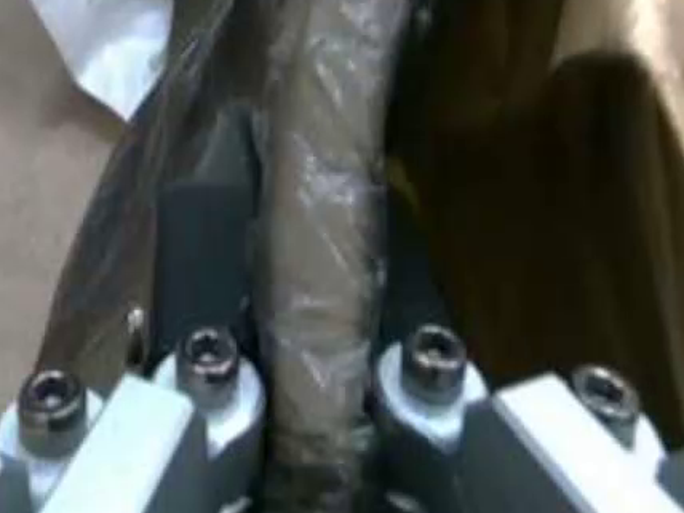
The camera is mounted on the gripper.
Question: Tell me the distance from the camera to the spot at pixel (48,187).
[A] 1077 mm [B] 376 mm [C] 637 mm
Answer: C

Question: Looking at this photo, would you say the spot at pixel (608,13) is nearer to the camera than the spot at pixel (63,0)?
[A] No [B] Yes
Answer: B

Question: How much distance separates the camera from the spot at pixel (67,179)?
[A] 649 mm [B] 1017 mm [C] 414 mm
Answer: A

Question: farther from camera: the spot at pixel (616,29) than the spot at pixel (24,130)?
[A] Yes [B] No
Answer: B

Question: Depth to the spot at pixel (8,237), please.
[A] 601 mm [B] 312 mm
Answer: A

